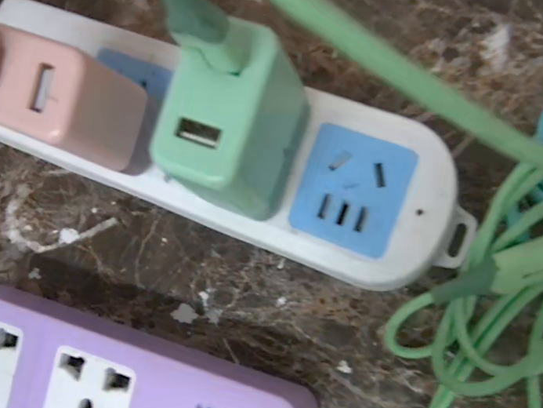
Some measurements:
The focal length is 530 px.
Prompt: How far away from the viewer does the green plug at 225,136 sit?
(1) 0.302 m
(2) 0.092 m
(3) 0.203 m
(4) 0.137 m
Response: 4

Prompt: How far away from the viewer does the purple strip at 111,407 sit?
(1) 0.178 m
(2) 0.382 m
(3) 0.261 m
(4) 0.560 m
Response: 1

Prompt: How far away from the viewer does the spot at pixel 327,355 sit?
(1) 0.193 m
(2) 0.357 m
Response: 1

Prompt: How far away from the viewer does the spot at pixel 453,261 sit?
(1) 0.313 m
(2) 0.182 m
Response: 2

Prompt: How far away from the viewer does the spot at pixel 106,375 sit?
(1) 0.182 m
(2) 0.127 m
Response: 1

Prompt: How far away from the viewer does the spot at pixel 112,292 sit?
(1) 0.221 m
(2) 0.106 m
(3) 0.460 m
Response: 1

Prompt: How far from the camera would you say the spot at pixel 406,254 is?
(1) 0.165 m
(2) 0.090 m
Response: 1

